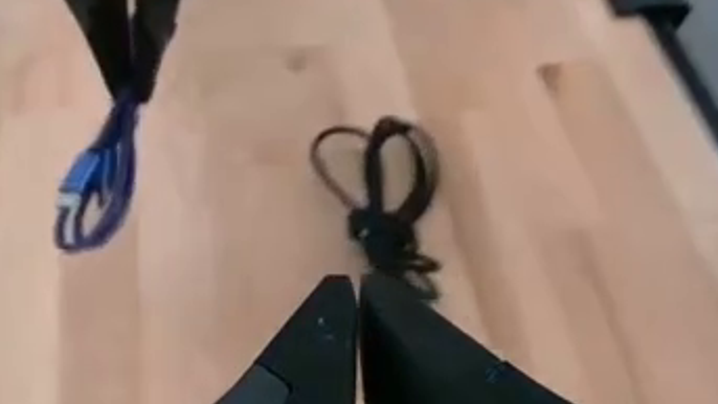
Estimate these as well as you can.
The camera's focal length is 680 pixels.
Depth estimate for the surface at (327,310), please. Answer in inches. Looking through the camera, the surface at (327,310) is about 3.5 inches away.
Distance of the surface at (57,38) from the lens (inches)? The distance between the lens and the surface at (57,38) is 19.0 inches.
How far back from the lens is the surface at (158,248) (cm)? From the viewpoint of this photo, the surface at (158,248) is 39.6 centimeters away.
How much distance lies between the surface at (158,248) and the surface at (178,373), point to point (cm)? The surface at (178,373) lies at a distance from the surface at (158,248) of about 8.0 centimeters.
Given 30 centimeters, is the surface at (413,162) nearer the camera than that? No
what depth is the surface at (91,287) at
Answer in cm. Along the camera's viewing axis, the surface at (91,287) is 37.9 centimeters out.
